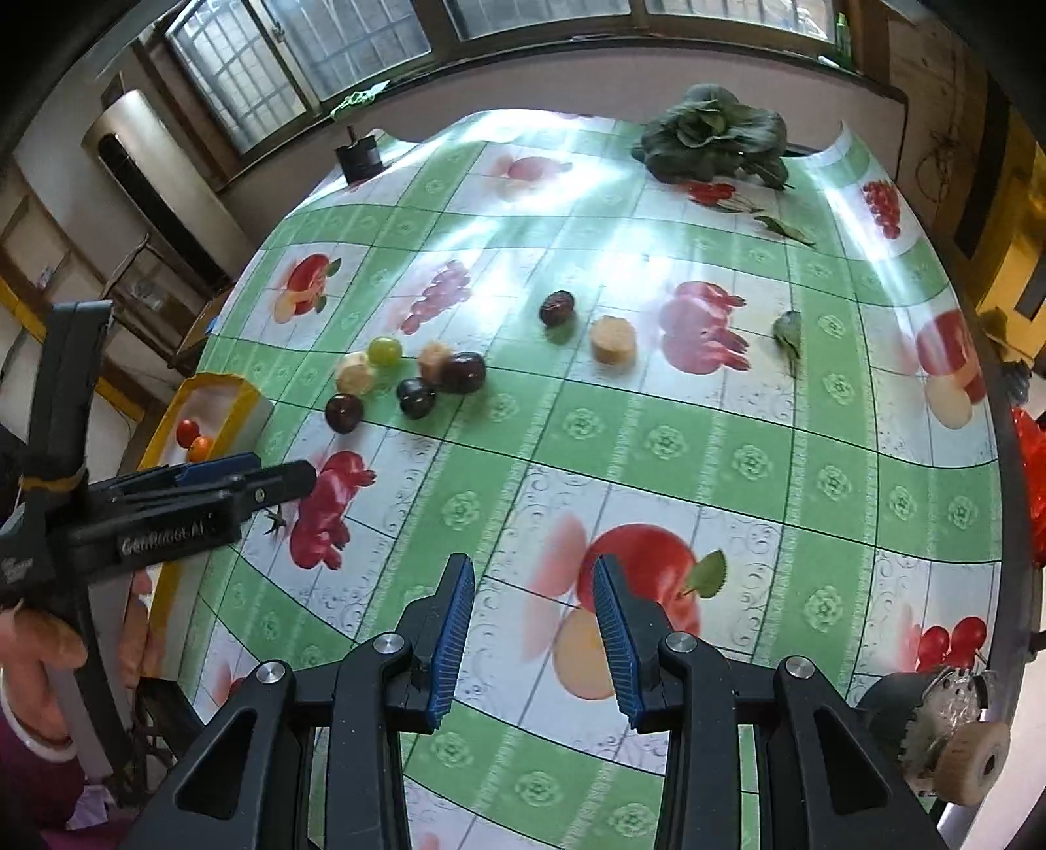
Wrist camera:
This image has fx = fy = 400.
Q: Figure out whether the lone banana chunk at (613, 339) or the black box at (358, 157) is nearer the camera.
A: The lone banana chunk is closer to the camera.
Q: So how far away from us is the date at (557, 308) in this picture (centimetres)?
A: Around 25.4 cm.
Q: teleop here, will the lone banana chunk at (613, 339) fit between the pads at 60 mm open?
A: Yes.
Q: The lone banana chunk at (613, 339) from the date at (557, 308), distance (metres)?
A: Looks like 0.046 m.
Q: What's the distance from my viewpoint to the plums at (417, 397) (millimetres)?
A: I'd say 247 mm.
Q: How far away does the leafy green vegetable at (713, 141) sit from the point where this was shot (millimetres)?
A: That's 266 mm.
